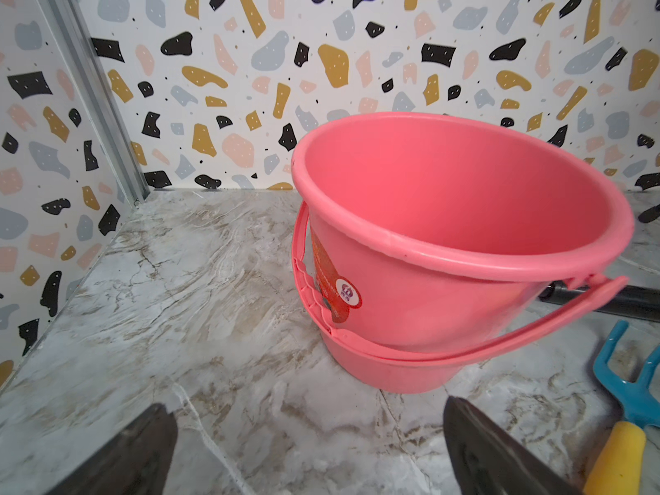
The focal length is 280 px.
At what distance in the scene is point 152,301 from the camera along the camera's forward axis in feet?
1.018

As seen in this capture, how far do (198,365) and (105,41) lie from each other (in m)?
0.450

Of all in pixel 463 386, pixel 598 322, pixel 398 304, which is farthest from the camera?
pixel 598 322

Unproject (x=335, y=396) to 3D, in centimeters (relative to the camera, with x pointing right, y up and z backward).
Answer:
(0.4, -12.9, -25.1)

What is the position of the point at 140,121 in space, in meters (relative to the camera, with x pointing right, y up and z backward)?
(-0.322, 0.198, -0.453)

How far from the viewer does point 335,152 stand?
0.850ft

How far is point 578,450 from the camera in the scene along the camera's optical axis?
0.790 ft

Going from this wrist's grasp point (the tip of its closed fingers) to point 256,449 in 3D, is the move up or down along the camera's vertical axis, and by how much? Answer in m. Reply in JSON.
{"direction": "down", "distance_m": 0.099}

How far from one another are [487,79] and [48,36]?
25.04 inches

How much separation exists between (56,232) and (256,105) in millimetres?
337

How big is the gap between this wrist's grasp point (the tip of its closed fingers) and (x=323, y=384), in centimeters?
17.8

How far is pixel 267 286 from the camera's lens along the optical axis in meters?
0.341

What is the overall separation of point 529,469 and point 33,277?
48.1 centimetres

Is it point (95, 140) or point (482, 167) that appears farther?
point (95, 140)

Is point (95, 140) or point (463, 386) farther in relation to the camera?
point (95, 140)

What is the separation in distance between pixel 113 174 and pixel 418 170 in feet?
1.638

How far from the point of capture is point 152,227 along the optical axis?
409 millimetres

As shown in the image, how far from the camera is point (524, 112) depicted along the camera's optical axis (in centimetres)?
51.7

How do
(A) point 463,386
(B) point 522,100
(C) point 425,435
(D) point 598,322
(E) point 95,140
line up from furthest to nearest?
1. (B) point 522,100
2. (E) point 95,140
3. (D) point 598,322
4. (A) point 463,386
5. (C) point 425,435

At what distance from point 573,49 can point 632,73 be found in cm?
11.9

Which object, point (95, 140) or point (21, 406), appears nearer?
point (21, 406)

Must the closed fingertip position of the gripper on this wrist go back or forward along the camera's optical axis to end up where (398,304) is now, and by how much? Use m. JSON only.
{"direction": "forward", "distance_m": 0.071}

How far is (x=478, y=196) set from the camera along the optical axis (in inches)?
10.99

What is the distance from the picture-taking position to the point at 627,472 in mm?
220

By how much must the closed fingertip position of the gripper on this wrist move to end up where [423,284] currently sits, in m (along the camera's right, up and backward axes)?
(0.055, 0.036, -0.053)

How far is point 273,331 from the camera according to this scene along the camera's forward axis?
0.966ft

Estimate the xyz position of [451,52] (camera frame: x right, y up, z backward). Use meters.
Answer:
(0.183, 0.278, -0.451)
